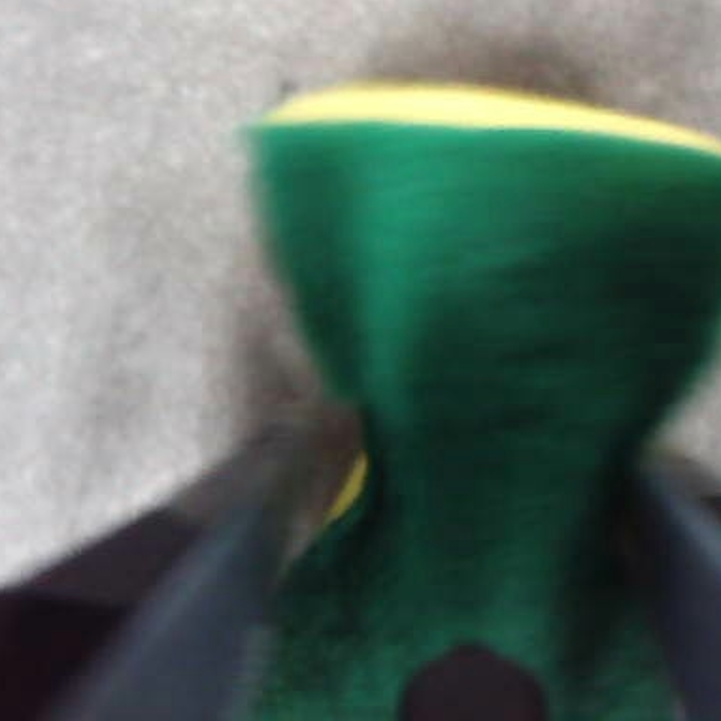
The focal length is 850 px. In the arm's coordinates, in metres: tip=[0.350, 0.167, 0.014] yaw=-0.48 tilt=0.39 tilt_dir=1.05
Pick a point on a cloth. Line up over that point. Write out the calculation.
Cloth: pixel (510, 384)
Going straight down, the gripper lands at: (457, 425)
Error right in the picture ~ 0.007 m
Error up in the picture ~ 0.009 m
Picture right, in the arm's axes = (cos(yaw), sin(yaw)) = (cos(-0.48), sin(-0.48)) = (0.887, -0.462)
Picture up, in the arm's axes = (-sin(yaw), cos(yaw)) = (0.462, 0.887)
Move = error right * picture right + error up * picture up = 0.007 * (0.887, -0.462) + 0.009 * (0.462, 0.887) = (0.010, 0.005) m
New position = tip + move = (0.350, 0.167) + (0.010, 0.005) = (0.360, 0.172) m
Distance to move = sqrt(0.010**2 + 0.005**2) = 0.011 m
Lined up before moving (within 0.02 m)? 0.011 < 0.02, so yes
